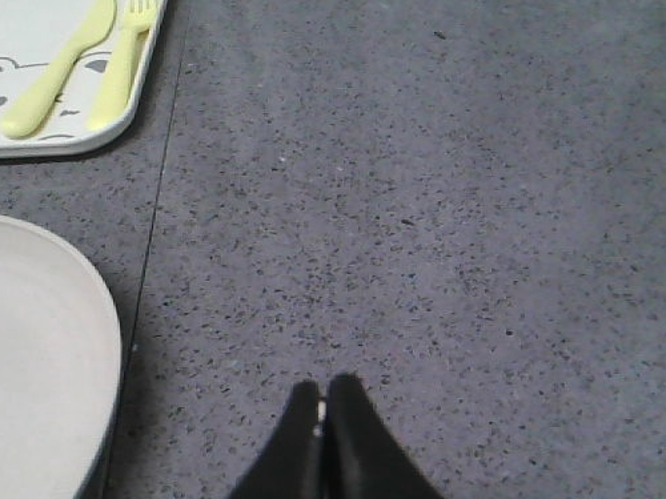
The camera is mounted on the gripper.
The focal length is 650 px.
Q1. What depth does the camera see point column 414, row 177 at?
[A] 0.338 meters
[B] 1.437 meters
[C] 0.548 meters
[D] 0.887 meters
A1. [A]

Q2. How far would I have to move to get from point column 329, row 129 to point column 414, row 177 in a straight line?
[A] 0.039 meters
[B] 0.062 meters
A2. [B]

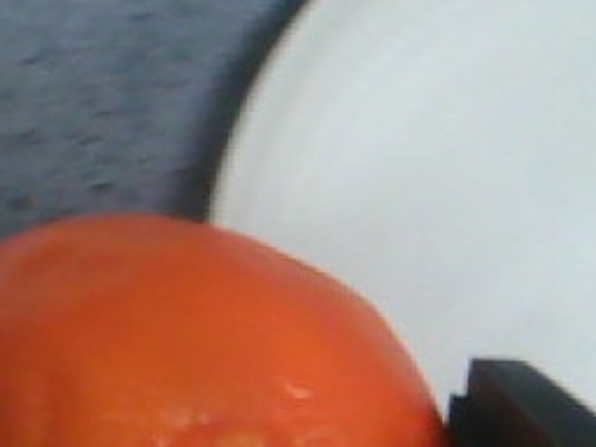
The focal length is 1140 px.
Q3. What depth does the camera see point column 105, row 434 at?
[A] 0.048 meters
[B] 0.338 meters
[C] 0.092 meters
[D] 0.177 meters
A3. [C]

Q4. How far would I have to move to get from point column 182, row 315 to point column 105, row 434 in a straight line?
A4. 0.013 meters.

